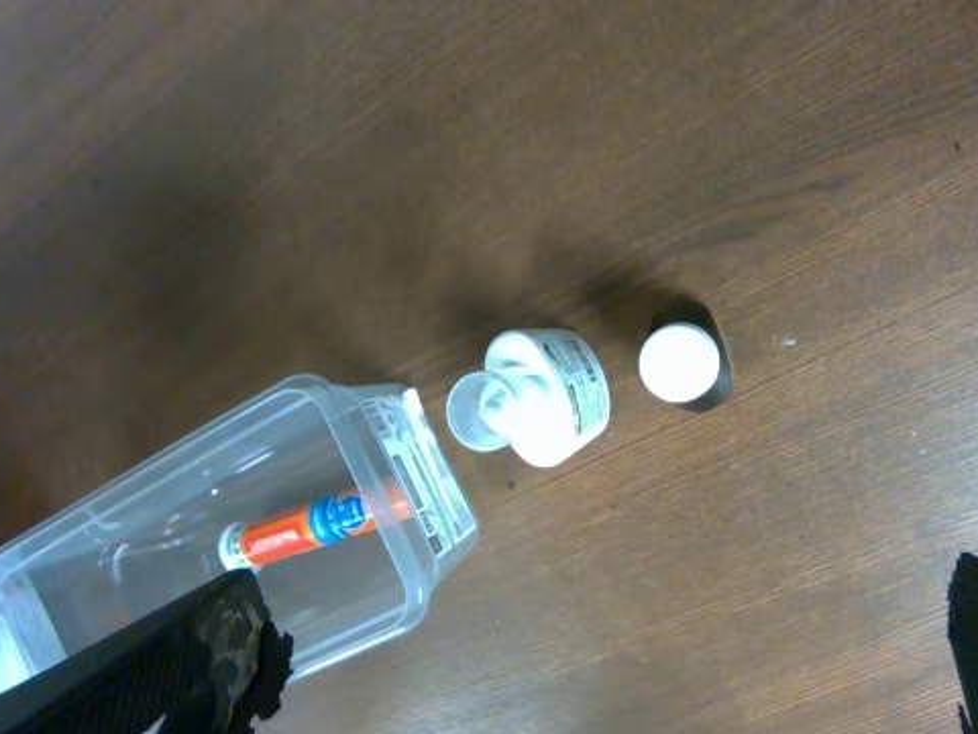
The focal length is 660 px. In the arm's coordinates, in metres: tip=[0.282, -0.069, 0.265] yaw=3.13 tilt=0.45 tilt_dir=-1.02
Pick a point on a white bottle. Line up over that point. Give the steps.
White bottle: at (530, 406)
Spot straight below the gripper: (707, 405)
Gap right in the image ~ -0.065 m
Gap up in the image ~ 0.008 m
Image right, in the arm's axes = (cos(yaw), sin(yaw)) = (cos(3.13), sin(3.13)) = (-1.000, 0.012)
Image up, in the arm's axes = (-sin(yaw), cos(yaw)) = (-0.012, -1.000)
Move = gap right * image right + gap up * image up = -0.065 * (-1.000, 0.012) + 0.008 * (-0.012, -1.000) = (0.065, -0.009) m
Goal = tip + move = (0.282, -0.069) + (0.065, -0.009) = (0.347, -0.078) m
Distance to move = sqrt(0.065**2 + (-0.009)**2) = 0.066 m
Lined up before moving (within 0.02 m)? 0.066 >= 0.02, so no
